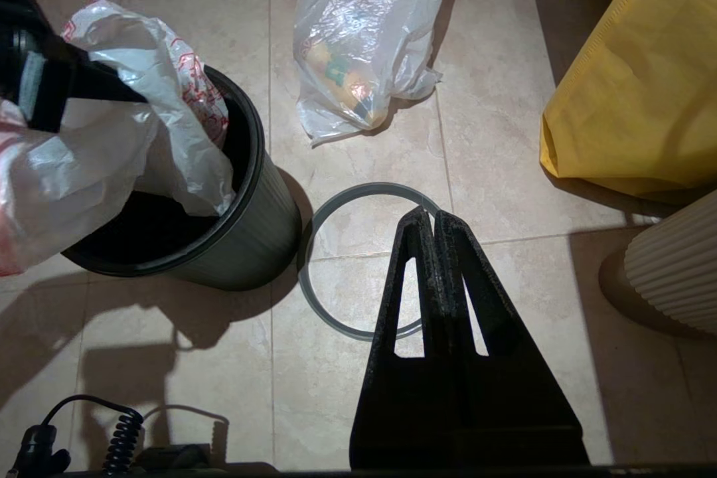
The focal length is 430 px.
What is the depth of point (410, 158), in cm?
72.3
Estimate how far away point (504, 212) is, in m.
0.691
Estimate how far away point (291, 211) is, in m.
0.632
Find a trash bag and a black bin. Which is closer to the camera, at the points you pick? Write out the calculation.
Trash bag: pixel (362, 38), depth ~ 69.9 cm
Black bin: pixel (227, 253), depth ~ 49.3 cm
Comparison: 49.3 < 69.9
Closer: black bin
